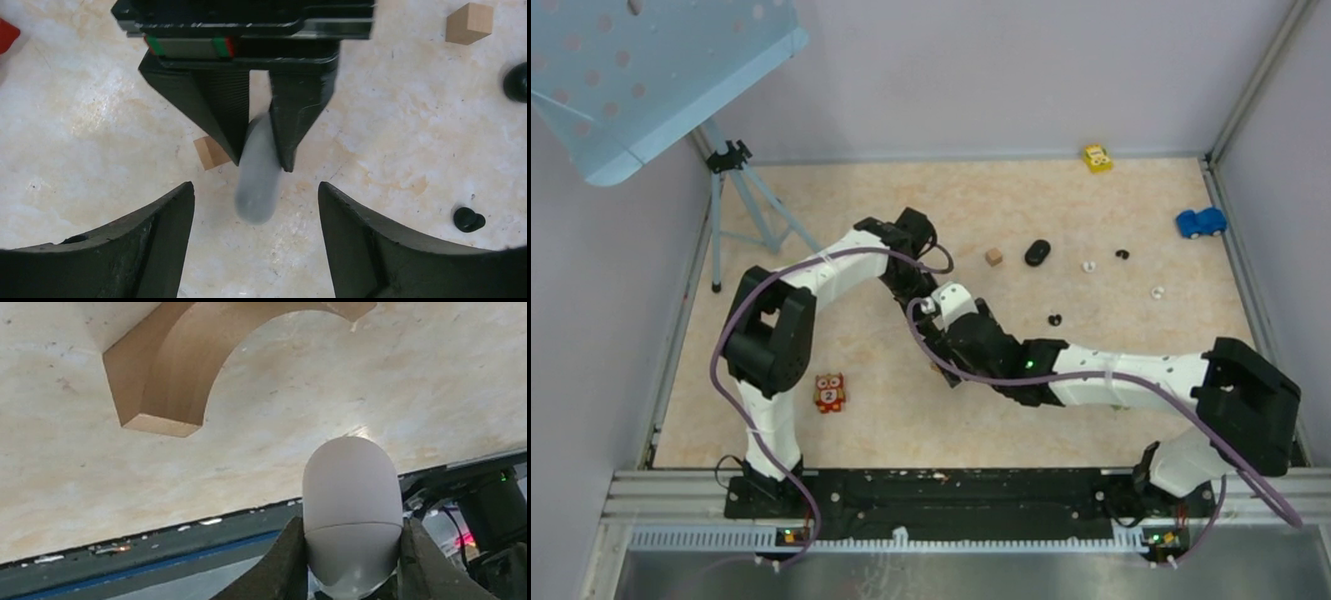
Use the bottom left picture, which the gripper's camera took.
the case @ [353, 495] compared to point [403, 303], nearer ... the case @ [353, 495]
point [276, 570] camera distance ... 10.4cm
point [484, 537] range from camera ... 48.4cm
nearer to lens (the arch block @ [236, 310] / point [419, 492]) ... the arch block @ [236, 310]
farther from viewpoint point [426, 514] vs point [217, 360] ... point [426, 514]
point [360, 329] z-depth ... 19.8cm
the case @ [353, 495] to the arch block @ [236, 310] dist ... 6.3cm
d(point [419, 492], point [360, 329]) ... 29.8cm
